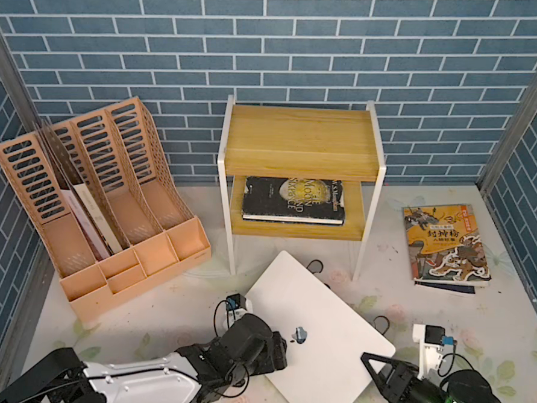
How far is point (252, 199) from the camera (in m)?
0.96
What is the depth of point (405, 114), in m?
1.09
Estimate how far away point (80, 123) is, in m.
1.00
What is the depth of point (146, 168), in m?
1.19
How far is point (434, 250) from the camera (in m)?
1.08
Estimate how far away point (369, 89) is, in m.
1.04
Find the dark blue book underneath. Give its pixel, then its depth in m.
(449, 286), 1.014 m
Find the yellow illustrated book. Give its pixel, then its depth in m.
(445, 243), 1.085 m
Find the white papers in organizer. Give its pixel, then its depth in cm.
(102, 239), 92.9 cm
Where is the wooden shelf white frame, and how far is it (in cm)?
(343, 144), 84.2 cm
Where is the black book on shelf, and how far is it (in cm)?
(265, 199), 96.1 cm
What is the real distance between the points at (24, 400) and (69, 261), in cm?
68.1
